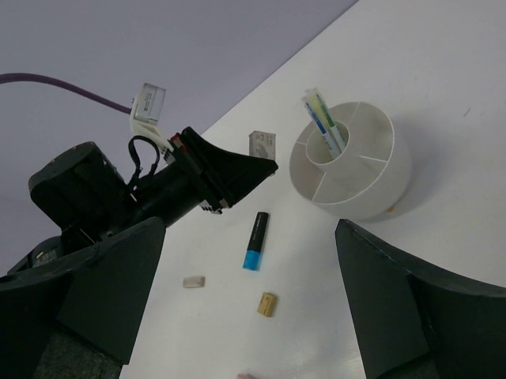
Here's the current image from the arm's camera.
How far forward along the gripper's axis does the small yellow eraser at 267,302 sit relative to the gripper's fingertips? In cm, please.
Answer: Around 9.3 cm.
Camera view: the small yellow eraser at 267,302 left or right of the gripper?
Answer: Right.
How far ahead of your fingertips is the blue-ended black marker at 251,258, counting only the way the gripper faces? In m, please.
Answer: Around 0.169 m.
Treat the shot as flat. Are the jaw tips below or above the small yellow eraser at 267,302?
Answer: Above.
